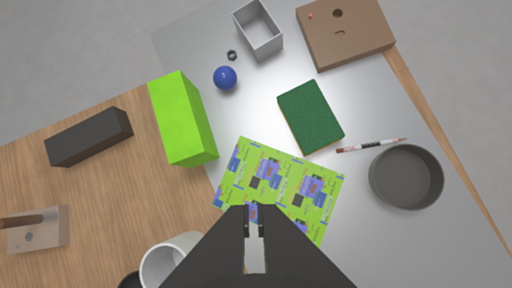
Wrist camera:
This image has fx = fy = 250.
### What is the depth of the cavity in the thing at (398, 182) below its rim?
1.1 in.

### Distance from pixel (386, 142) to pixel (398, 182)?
2.4 in.

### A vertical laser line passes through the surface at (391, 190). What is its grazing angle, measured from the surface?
90 deg.

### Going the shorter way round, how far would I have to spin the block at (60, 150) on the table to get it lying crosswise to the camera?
25 deg.

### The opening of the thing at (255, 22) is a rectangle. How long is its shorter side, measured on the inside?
1.8 in.

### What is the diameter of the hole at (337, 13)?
0.6 in.

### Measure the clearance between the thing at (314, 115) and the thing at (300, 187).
0.2 in.

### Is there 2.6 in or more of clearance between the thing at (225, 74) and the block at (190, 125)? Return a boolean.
False

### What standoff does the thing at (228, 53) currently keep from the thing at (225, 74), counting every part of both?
0.9 in.

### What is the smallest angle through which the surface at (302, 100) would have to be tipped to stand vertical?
90 deg.

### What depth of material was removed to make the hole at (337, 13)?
0.6 in.

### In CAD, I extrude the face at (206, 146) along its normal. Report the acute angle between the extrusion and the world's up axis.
89 deg.

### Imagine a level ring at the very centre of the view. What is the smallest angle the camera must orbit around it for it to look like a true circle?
12 deg.

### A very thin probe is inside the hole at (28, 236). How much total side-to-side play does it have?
0.6 in.

